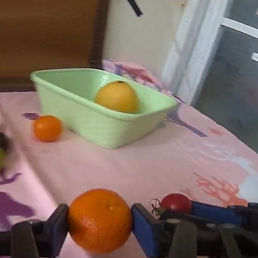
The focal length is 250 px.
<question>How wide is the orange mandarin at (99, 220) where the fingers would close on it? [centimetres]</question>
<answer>3.5 centimetres</answer>
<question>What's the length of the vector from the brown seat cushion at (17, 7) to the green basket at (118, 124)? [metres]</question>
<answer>0.333 metres</answer>
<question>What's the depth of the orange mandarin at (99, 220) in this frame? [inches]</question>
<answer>5.0 inches</answer>
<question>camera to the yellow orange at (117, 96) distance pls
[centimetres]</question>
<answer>34.7 centimetres</answer>
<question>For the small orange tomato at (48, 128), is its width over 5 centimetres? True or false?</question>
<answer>false</answer>
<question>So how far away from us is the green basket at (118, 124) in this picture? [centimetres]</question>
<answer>27.5 centimetres</answer>
